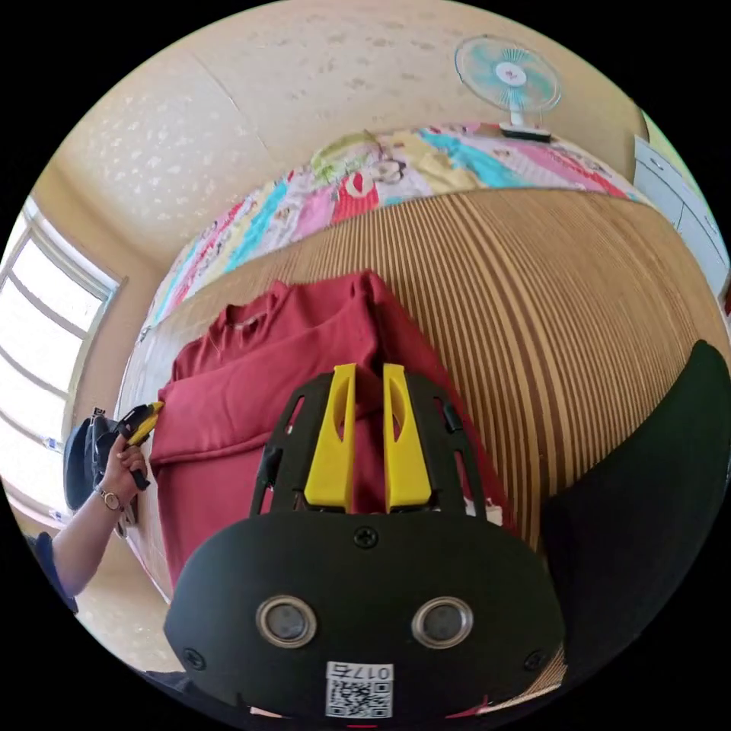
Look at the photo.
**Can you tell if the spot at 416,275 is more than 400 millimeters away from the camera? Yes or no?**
no

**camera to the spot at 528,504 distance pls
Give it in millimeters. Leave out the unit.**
105

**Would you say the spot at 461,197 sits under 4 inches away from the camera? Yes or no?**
no

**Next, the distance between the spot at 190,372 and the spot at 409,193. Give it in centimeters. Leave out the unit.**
48.8

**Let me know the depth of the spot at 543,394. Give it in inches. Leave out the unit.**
5.1

